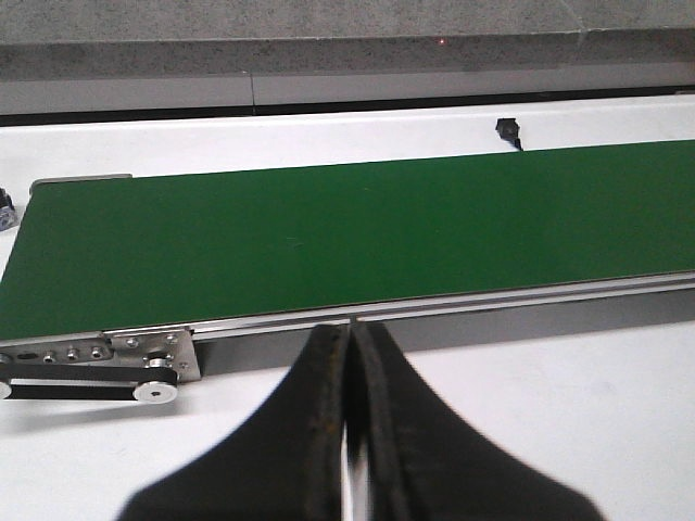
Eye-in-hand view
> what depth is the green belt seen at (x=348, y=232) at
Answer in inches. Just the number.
16.1
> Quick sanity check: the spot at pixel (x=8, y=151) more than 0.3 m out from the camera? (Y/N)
Y
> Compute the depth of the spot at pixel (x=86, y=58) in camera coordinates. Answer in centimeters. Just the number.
54.6
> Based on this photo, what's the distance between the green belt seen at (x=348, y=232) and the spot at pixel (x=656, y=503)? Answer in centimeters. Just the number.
27.4
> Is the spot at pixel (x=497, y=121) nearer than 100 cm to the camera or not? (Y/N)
Y
